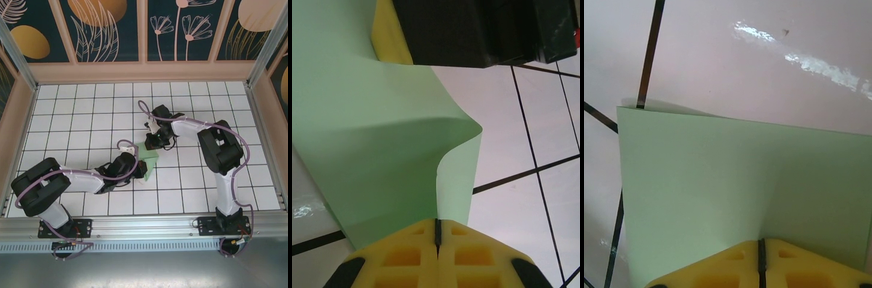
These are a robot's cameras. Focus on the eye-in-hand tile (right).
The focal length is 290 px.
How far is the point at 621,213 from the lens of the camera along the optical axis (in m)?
0.133

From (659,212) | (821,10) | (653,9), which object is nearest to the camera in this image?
(821,10)

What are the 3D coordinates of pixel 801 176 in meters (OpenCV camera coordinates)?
(0.021, 0.009, 0.080)

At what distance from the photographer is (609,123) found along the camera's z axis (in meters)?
0.123

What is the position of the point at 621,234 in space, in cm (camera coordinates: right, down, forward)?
(-4.9, 4.2, 13.6)

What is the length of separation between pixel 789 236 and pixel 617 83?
0.277 ft

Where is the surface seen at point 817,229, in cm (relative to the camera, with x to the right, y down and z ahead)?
(2.6, 2.5, 8.1)

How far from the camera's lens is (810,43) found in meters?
0.071

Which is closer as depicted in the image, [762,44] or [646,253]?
[762,44]

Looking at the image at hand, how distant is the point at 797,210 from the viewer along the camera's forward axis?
0.083 meters

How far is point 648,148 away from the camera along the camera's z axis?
4.43 inches

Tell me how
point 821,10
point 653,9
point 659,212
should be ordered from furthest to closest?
point 659,212 > point 653,9 > point 821,10

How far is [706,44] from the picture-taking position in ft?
0.290

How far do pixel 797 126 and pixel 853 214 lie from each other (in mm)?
28

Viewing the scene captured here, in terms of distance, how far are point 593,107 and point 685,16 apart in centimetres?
6.1

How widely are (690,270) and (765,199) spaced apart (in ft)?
0.100

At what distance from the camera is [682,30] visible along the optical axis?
0.092 meters

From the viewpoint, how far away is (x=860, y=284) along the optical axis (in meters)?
0.060

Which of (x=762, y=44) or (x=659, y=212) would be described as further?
(x=659, y=212)

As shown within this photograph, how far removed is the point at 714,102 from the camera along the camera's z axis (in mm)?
91

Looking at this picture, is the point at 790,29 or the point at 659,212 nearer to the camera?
the point at 790,29

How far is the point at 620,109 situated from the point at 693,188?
4.3cm
